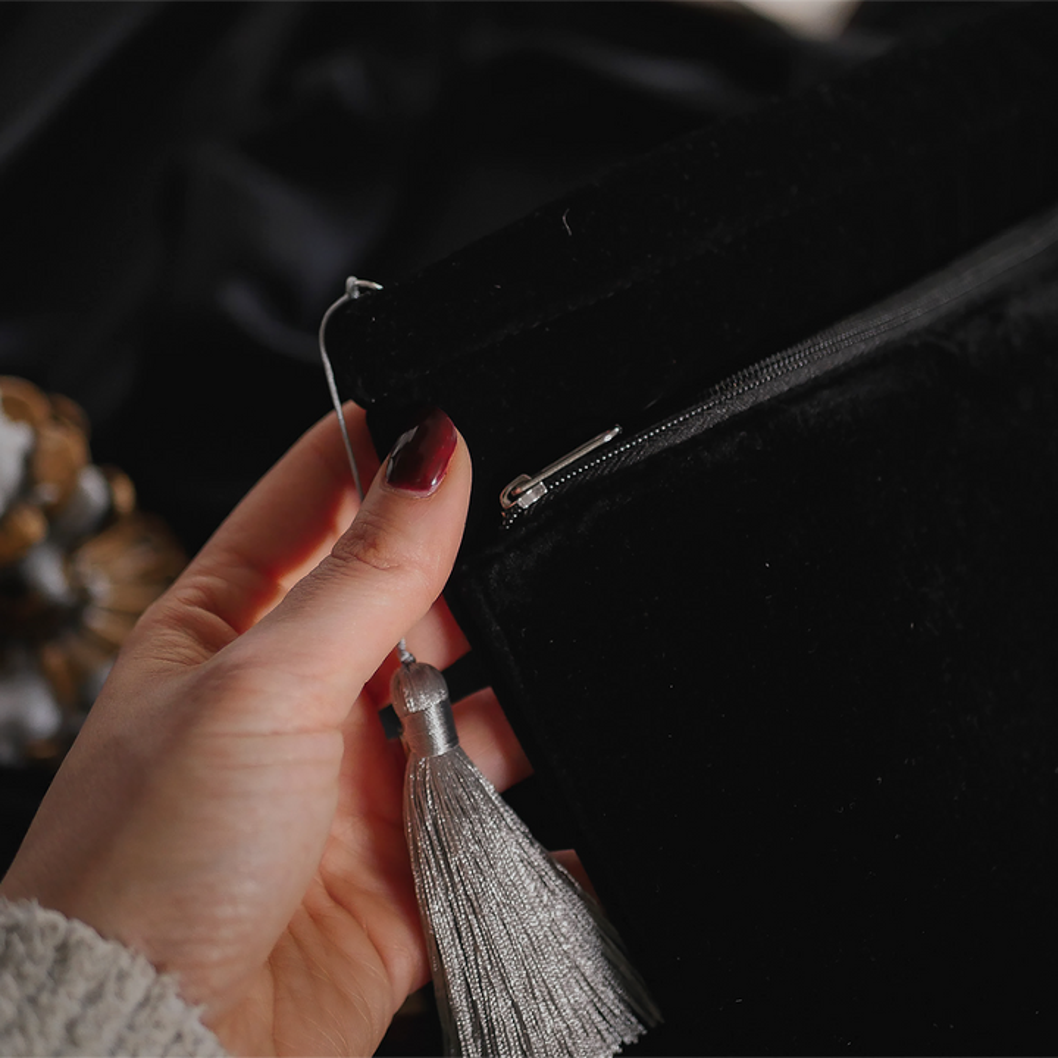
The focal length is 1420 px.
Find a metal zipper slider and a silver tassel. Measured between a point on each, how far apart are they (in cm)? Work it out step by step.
Metal zipper slider: pixel (537, 482), depth ≈ 25.0 cm
Silver tassel: pixel (504, 908), depth ≈ 25.0 cm
Difference in the image plane ≈ 7.5 cm
Depth difference = 25.0 - 25.0 = 0.0 cm
Distance = √(difference in the image plane² + depth difference²) = √(7.5² + 0.0²) = 7.5 cm
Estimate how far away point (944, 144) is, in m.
0.28
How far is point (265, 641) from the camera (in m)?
0.23
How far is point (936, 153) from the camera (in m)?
0.28
